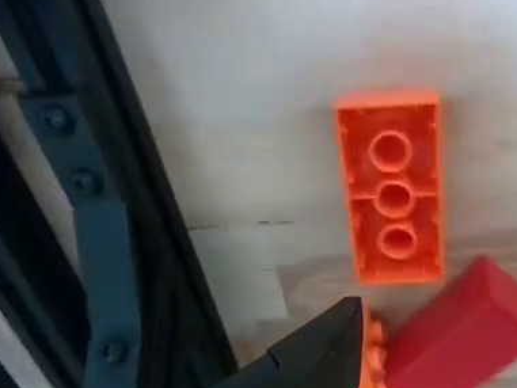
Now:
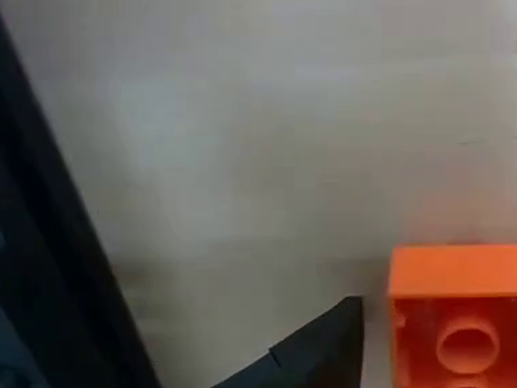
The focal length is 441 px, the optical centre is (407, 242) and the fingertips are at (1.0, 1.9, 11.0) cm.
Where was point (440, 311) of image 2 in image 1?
[369, 121]
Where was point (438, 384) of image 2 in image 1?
[374, 186]
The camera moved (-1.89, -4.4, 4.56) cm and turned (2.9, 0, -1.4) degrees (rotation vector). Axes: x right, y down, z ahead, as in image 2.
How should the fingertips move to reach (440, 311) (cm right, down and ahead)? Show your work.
Same point in image 1: (369, 121)
Lens distortion: small
Without the rotation = (369, 121) rotated by (-2.9, 0, 1.4) degrees = (372, 144)
Disparity in y = 144 - 311 = -167 px
Pixels from centre = 144 - 242 = -98 px
Depth = (focal length * move down - pixels from centre * move ahead) / disparity = (441 * (-4.4) - (-98) * 4.56) / (-167) = (-1940.4 - (-446.88)) / (-167) = -1493.52 / (-167) = 8.9 cm
Right of the camera = (x - centre x) * depth / focal length = (440 - 407) * 8.9 / 441 = 0.7 cm
Down from the camera = (y - centre y) * depth / focal length = (311 - 242) * 8.9 / 441 = 1.4 cm
From the fingertips = (right, down, depth) - fingertips = (0.7, 1.4, 8.9) - (1.0, 1.9, 11.0) = (-0.3, -0.5, -2.1) cm
Between the fingers? maybe
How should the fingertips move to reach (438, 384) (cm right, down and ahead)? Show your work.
Same point in image 1: (374, 186)
Lens distortion: small
Without the rotation = (374, 186) rotated by (-2.9, 0, 1.4) degrees = (375, 208)
Disparity in y = 208 - 384 = -176 px
Pixels from centre = 208 - 242 = -34 px
Depth = (focal length * move down - pixels from centre * move ahead) / disparity = (441 * (-4.4) - (-34) * 4.56) / (-176) = (-1940.4 - (-155.04)) / (-176) = -1785.36 / (-176) = 10.1 cm
Right of the camera = (x - centre x) * depth / focal length = (438 - 407) * 10.1 / 441 = 0.7 cm
Down from the camera = (y - centre y) * depth / focal length = (384 - 242) * 10.1 / 441 = 3.3 cm
From the fingertips = (right, down, depth) - fingertips = (0.7, 3.3, 10.1) - (1.0, 1.9, 11.0) = (-0.3, 1.4, -0.9) cm
Between the fingers? yes
